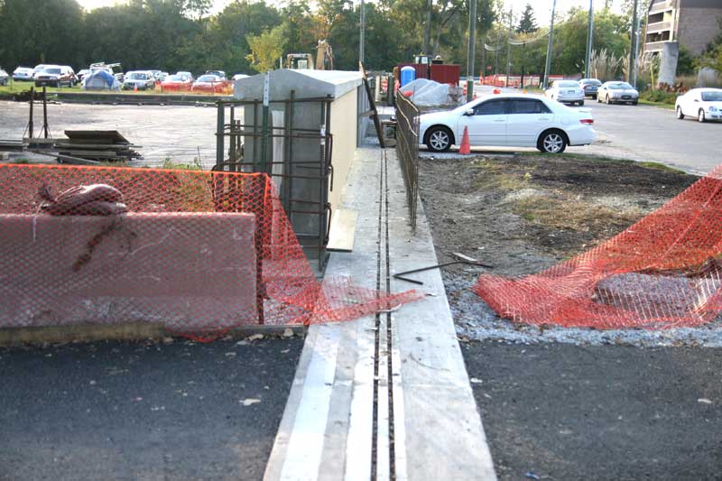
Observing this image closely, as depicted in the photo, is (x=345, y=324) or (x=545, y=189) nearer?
(x=345, y=324)

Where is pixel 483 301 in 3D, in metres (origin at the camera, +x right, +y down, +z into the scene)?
(1.06, 0.53, 7.02)

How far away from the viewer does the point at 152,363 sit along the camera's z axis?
17.8 ft

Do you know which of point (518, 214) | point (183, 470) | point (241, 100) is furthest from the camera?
point (518, 214)

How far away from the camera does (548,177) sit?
1489 cm

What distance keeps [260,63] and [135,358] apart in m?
58.8

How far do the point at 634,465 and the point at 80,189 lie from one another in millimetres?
4187

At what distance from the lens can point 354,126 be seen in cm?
1822

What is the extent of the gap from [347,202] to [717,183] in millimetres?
5230

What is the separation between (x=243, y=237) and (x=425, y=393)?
186cm

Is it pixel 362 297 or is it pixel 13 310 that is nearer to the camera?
pixel 13 310

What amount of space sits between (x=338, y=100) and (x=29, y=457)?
8248 millimetres

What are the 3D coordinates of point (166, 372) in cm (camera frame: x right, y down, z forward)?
(-127, 86, 527)

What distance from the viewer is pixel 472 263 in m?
8.41

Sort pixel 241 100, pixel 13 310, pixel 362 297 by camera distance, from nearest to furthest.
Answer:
pixel 13 310, pixel 362 297, pixel 241 100

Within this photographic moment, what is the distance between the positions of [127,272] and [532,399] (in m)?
2.98

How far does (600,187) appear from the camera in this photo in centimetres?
1382

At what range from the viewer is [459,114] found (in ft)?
67.3

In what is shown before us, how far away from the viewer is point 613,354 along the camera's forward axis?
227 inches

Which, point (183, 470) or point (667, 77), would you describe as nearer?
point (183, 470)

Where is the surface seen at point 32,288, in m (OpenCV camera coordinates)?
(-2.36, 0.34, 5.79)

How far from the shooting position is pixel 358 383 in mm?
5145

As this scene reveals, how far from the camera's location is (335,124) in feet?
36.9
